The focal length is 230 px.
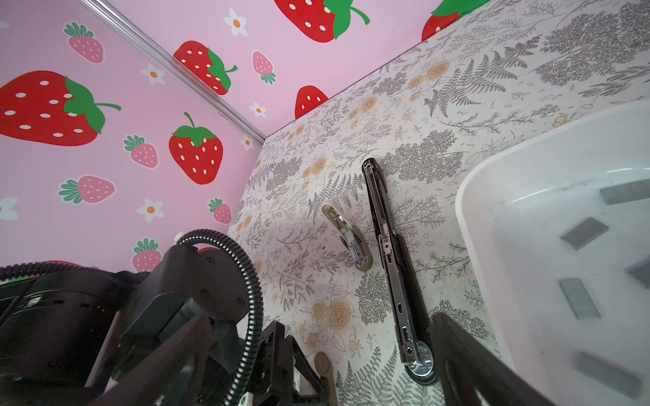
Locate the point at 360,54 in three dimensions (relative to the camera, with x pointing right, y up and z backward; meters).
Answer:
(0.099, 0.342, -0.582)

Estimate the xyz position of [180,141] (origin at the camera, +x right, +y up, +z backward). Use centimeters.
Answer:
(-45.3, 16.7, -73.1)

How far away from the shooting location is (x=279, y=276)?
1.489 feet

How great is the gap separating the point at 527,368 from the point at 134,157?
852 mm

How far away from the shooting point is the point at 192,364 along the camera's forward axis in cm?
8.3

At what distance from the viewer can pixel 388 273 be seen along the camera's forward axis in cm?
27.4

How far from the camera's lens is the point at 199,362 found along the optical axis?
0.286ft

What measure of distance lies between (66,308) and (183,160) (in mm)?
657

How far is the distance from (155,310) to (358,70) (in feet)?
2.112

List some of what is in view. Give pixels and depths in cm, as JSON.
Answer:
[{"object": "white tray", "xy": [467, 196], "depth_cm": 22.0}, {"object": "long black stapler", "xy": [388, 246], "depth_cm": 29.2}, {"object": "staples", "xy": [584, 232], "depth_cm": 19.4}]

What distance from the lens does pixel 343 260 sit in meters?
0.365

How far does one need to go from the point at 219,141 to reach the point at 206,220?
0.888 ft

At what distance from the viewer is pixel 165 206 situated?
67.4cm

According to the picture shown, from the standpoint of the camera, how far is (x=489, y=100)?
319mm

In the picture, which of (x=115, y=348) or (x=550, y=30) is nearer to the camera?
(x=115, y=348)

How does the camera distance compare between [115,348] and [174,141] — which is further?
[174,141]

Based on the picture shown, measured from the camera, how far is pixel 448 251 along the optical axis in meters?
0.265

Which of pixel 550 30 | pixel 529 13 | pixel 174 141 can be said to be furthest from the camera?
pixel 174 141
